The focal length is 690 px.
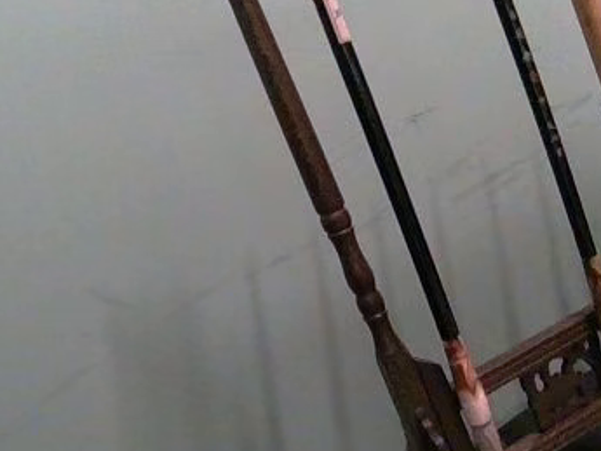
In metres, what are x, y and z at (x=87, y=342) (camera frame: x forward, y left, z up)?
(0.310, 0.096, -0.053)

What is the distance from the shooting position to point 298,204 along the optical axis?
33.7cm

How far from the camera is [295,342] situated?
13.22 inches

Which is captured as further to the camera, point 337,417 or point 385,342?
point 337,417

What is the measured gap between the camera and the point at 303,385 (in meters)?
0.34

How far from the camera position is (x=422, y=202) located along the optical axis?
0.35 meters

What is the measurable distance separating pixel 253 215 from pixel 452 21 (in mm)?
146

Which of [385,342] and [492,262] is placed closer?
[385,342]

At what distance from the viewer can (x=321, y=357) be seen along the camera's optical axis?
1.112 feet

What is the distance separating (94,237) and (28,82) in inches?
2.87

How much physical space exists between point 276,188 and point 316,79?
5.7cm

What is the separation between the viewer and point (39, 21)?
0.31 m

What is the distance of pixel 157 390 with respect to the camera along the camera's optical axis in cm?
31.9

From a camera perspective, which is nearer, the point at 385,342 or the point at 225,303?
the point at 385,342

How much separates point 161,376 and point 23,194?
0.10m

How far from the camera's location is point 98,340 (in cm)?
31.2

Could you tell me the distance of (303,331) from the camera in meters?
0.34

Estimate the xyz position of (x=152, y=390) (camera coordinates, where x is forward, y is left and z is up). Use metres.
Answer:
(0.318, 0.069, -0.077)

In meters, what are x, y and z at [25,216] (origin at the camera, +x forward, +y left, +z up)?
(0.304, 0.120, 0.004)

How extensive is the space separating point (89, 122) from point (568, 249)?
0.26 metres

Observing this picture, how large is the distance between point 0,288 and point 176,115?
109 mm
